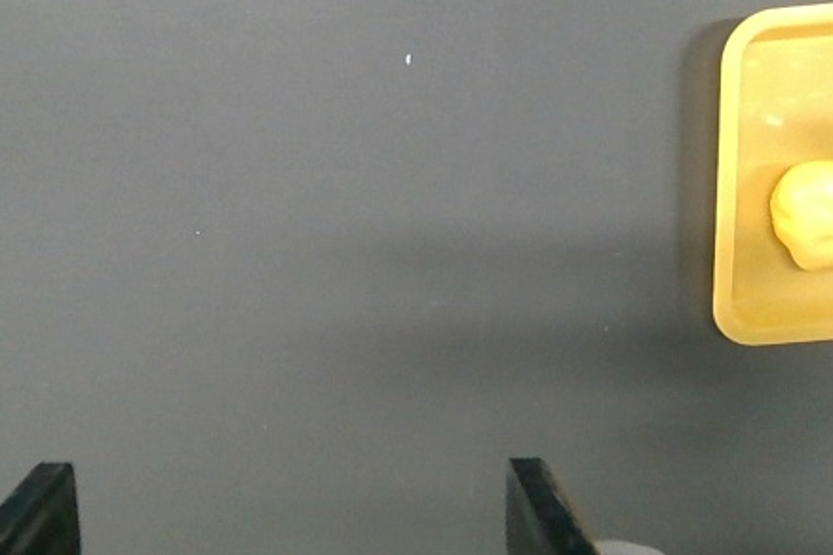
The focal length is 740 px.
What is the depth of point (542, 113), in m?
0.58
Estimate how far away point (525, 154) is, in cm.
59.2
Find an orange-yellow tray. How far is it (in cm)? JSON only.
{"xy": [826, 80], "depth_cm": 56.8}
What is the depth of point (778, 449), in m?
0.65
